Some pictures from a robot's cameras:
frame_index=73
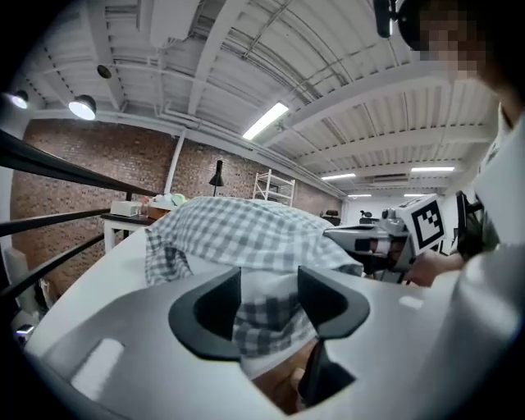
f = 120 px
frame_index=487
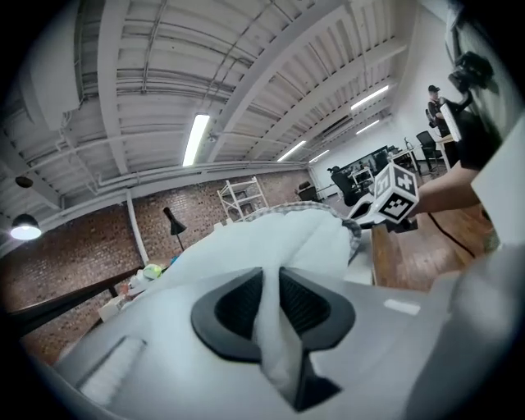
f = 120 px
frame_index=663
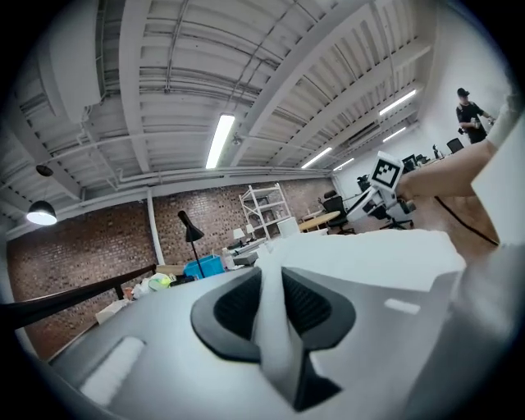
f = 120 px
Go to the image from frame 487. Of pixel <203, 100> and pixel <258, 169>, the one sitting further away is pixel <258, 169>.
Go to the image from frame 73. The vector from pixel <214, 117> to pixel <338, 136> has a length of 3.01 meters.
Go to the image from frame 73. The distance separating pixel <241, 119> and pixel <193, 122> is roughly 1.06 meters.
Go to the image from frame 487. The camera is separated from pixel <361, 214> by 0.28 meters.
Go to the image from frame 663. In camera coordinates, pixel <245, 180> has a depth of 3.58 meters.
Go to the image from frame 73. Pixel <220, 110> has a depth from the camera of 2.22 meters.
